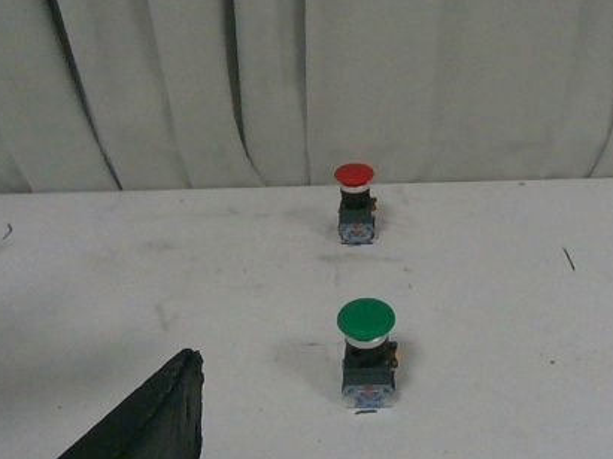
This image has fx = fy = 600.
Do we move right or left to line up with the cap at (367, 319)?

The cap at (367, 319)? left.

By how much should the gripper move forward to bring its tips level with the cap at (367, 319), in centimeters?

Something like 22.7 centimeters.

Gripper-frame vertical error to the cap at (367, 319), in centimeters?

It's 18.1 centimeters down.

